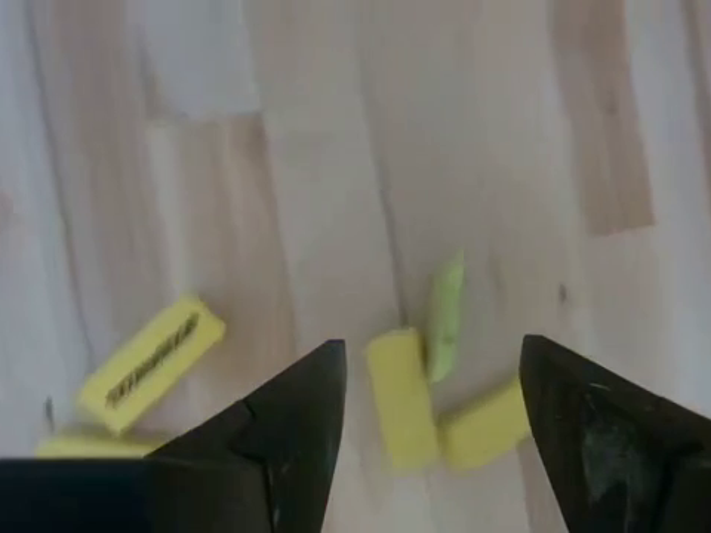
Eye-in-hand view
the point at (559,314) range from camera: 9 inches.
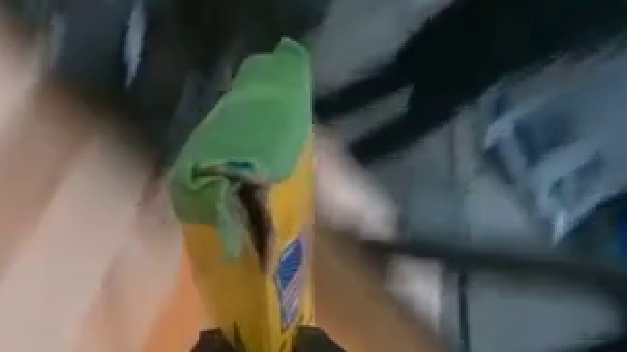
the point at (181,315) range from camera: 14 inches.
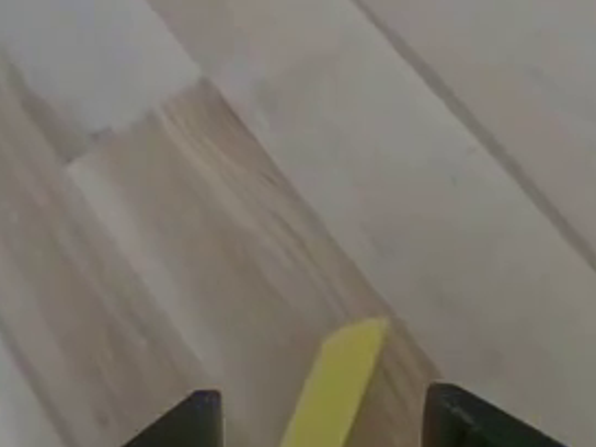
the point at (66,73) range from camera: 7 inches.
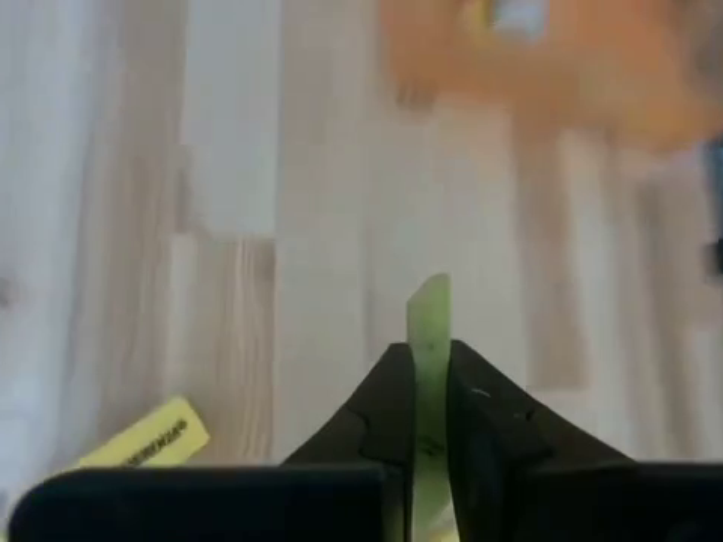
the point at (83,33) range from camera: 9 inches.
